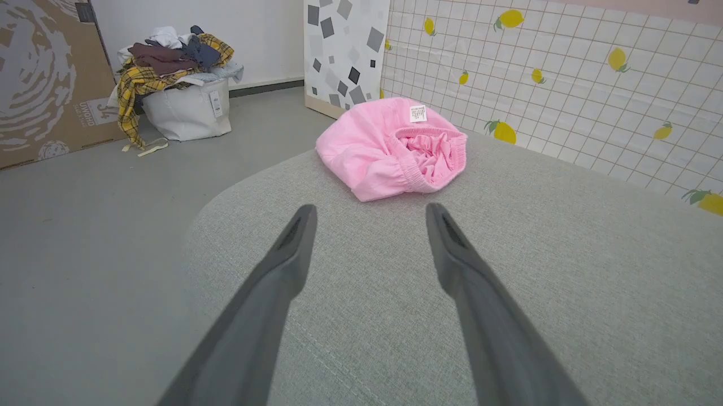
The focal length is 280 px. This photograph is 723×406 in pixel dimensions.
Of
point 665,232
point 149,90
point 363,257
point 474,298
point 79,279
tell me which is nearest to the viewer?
point 474,298

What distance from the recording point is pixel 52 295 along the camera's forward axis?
0.58 metres

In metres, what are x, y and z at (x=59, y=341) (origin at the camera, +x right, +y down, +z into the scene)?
(-0.580, 0.288, 0.507)

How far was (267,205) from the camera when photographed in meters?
0.33

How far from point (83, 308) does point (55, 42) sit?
0.89 m

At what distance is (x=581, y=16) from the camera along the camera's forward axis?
690 millimetres

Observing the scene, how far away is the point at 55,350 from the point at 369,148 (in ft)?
2.30

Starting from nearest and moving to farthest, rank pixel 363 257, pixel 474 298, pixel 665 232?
pixel 474 298 → pixel 363 257 → pixel 665 232

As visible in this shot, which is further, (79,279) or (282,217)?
(79,279)

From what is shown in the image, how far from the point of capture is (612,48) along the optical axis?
26.51 inches

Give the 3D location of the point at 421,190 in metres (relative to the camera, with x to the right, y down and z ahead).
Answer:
(0.069, -0.004, 0.311)

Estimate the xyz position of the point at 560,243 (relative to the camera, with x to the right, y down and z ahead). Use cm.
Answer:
(19.7, 4.9, 26.9)

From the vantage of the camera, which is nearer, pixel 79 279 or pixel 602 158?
pixel 79 279

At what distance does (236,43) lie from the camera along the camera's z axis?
1469 mm

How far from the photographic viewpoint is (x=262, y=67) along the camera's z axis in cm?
163.9

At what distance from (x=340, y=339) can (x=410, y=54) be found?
3.470ft

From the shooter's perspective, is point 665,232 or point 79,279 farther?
point 79,279

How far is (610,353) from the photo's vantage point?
0.18 m

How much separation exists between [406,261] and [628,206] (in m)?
0.31

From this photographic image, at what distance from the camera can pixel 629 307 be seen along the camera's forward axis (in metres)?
0.21

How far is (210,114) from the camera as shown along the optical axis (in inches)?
44.77

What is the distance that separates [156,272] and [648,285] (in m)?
0.86

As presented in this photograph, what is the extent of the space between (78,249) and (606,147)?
143.3cm
